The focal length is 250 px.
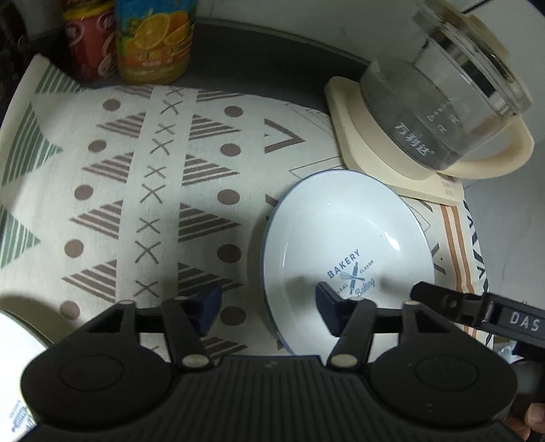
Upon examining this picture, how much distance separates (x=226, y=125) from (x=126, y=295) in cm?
17.3

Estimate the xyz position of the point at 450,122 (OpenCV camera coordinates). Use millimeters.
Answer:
(160, -93, 169)

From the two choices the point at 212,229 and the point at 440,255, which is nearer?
the point at 212,229

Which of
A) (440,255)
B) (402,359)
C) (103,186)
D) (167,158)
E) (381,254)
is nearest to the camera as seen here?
(402,359)

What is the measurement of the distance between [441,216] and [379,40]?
0.878ft

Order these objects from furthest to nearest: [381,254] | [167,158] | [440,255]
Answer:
[440,255] > [381,254] > [167,158]

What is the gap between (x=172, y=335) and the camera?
73 millimetres

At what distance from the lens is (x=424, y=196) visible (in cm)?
26.8

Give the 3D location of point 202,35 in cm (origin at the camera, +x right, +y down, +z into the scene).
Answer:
(-7.8, -22.5, 22.6)

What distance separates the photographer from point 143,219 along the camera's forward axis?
6.99 inches

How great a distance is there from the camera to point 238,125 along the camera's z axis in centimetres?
23.1

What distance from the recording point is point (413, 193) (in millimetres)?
261

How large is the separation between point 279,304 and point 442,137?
0.676ft

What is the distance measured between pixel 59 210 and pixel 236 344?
179 millimetres

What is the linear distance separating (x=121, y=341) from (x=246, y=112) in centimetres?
23.3

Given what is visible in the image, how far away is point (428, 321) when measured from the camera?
8.0 centimetres

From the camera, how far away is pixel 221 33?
0.232 m

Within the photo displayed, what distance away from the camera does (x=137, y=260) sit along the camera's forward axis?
0.547 feet

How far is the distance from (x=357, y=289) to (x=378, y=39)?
33.3 centimetres

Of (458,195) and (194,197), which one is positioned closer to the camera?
(194,197)

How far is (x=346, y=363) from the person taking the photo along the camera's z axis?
0.194 feet

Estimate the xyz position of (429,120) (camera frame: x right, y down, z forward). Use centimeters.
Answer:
(14.3, -9.6, 18.0)

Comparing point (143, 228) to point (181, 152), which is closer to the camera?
point (143, 228)
